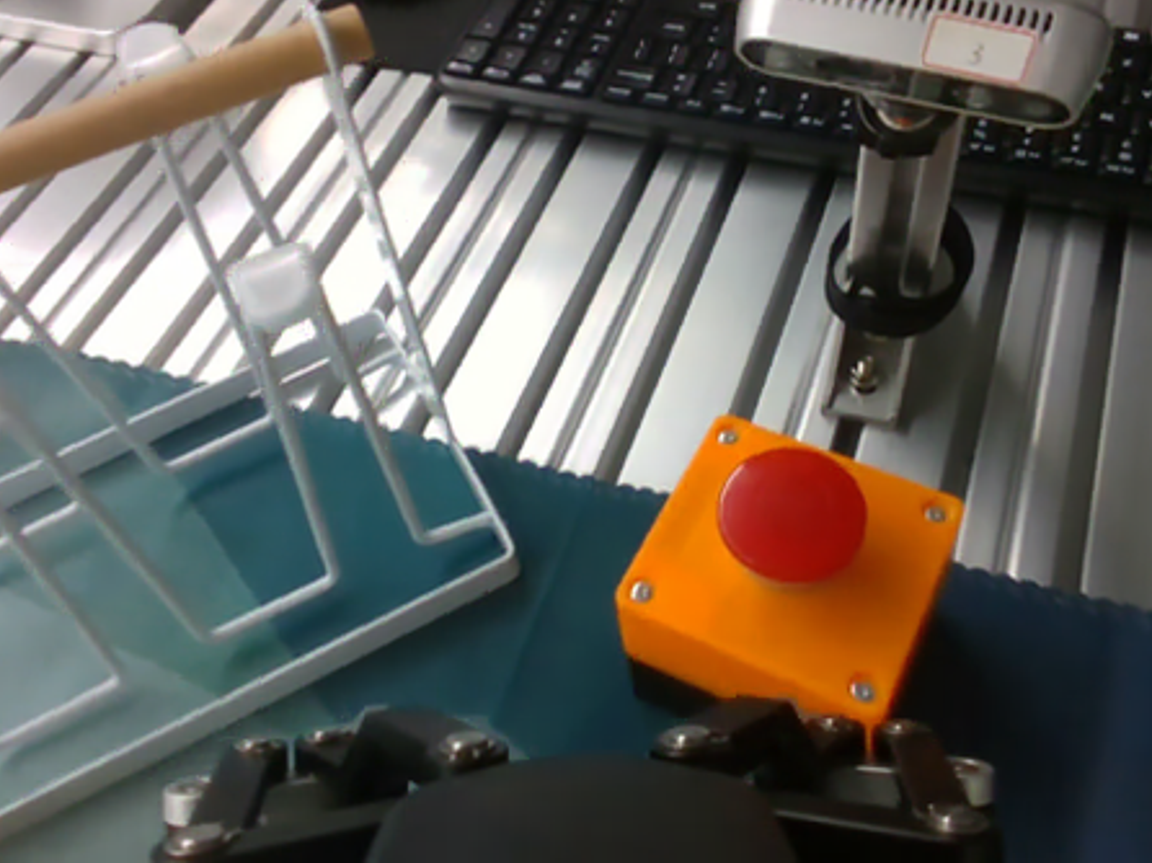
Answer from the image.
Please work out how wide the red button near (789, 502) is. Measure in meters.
0.039 meters

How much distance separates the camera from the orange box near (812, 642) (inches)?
12.3 inches

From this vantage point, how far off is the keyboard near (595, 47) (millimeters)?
551 millimeters

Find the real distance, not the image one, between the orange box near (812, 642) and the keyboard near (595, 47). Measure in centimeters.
33.6 centimeters

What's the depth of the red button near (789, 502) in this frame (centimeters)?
31.3 centimeters

